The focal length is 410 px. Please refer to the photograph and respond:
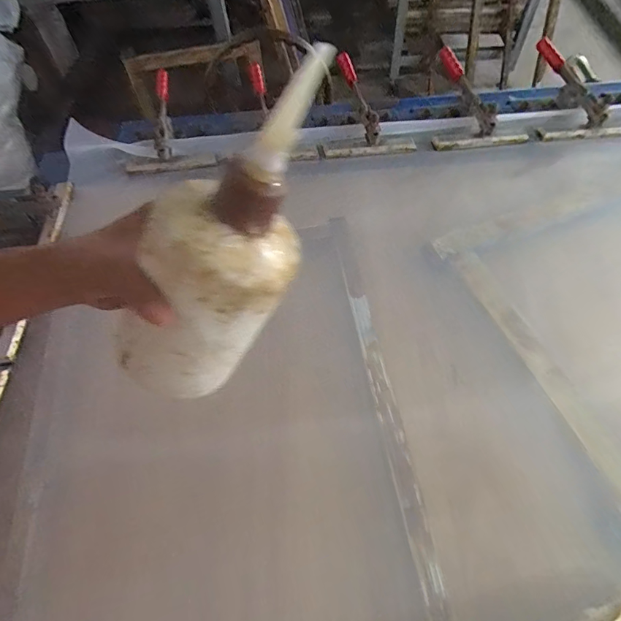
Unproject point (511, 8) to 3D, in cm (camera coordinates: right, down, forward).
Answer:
(87.7, -131.6, 177.7)

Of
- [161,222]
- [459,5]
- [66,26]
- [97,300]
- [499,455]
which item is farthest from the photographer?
[459,5]

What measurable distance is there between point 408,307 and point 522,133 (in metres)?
0.392

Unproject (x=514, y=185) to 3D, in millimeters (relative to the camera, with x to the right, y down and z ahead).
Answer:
(311, -189, 620)

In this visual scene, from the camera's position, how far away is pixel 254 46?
36.91 inches

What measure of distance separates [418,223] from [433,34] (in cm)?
169.8

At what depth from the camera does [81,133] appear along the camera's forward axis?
591 mm

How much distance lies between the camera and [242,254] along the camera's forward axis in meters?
0.238

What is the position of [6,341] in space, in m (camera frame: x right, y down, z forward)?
(-0.380, 0.039, 0.510)

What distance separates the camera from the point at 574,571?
36.8 cm

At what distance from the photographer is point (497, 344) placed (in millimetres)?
483

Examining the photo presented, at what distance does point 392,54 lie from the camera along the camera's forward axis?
6.309ft

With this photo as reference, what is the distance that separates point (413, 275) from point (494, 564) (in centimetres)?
32.8

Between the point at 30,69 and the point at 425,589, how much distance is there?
1.904 meters

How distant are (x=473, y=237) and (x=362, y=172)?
0.206 metres

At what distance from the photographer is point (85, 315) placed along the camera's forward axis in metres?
0.531

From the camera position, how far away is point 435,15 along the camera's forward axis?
174.7cm

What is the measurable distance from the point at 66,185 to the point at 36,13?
1107 millimetres

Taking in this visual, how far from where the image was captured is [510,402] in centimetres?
44.4

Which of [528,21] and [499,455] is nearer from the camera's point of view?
[499,455]

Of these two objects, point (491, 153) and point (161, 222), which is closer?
point (161, 222)

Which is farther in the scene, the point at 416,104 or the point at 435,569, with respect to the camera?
the point at 416,104

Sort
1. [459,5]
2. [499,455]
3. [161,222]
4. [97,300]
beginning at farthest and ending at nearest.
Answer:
[459,5] → [499,455] → [97,300] → [161,222]
